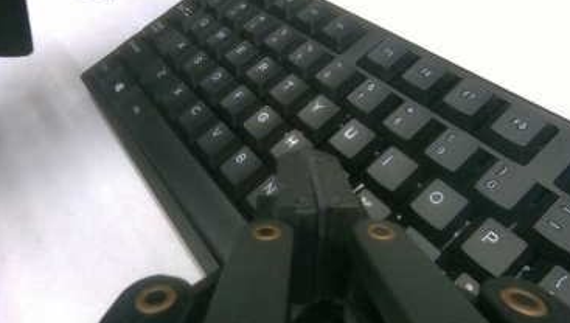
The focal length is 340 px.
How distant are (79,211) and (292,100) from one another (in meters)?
0.12

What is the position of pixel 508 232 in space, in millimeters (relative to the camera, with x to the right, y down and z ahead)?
(67, 21, 103)

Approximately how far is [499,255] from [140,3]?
0.27 meters

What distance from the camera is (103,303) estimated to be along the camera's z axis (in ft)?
0.45

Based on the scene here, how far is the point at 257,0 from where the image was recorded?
191 mm

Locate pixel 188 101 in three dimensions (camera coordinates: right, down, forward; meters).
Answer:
(-0.048, -0.030, 0.164)

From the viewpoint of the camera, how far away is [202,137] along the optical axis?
148mm

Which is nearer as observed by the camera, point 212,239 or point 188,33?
point 212,239

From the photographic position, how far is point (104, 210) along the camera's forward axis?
161 millimetres

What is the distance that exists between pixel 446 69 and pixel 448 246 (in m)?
0.07

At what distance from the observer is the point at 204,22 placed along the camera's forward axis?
18.9cm

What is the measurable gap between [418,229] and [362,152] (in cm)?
3.3

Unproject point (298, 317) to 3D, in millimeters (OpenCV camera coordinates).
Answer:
(4, 41, 88)

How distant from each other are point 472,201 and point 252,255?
0.08 metres

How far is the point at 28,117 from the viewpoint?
209 millimetres

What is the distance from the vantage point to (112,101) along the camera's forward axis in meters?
0.18

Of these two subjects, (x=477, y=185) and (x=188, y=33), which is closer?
(x=477, y=185)

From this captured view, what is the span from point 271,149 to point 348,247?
71 mm

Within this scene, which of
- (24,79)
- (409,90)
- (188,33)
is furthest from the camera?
(24,79)

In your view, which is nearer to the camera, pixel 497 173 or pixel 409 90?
pixel 497 173

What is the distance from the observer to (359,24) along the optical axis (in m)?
0.16

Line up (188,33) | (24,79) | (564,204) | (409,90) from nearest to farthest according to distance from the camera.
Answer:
1. (564,204)
2. (409,90)
3. (188,33)
4. (24,79)

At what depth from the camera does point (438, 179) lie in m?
0.12
